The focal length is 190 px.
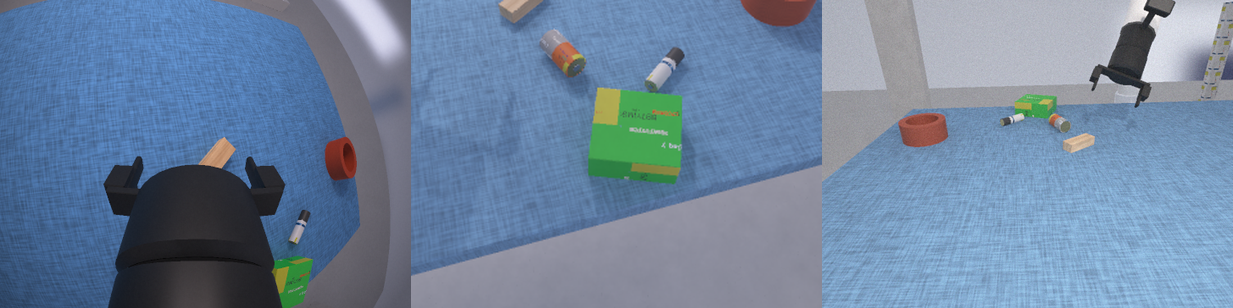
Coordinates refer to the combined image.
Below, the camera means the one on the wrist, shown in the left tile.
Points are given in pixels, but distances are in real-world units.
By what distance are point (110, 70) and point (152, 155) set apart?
0.151 m

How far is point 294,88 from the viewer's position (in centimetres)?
42.3

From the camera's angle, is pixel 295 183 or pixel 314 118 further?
pixel 314 118

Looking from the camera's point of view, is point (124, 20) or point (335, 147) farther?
point (335, 147)

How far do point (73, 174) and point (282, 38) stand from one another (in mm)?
609

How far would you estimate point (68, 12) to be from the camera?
0.229 metres

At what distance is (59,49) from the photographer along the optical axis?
219mm

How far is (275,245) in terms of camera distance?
31.5cm

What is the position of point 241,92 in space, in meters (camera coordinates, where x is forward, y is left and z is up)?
(0.346, -0.069, 0.118)

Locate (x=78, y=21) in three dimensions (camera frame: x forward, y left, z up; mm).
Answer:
(237, 237, 244)

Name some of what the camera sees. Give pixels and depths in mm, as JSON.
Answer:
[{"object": "block", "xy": [218, 154], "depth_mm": 278}, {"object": "battery", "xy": [299, 227], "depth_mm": 325}, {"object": "box", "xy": [292, 279], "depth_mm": 268}]

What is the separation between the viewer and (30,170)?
0.182 meters

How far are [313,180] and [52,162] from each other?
49.1 centimetres

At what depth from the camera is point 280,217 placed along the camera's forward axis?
0.331 metres

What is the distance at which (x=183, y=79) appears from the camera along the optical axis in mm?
301

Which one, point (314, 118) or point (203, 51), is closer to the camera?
point (203, 51)

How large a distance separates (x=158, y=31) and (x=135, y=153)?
237 millimetres

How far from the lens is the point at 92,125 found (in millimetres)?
230
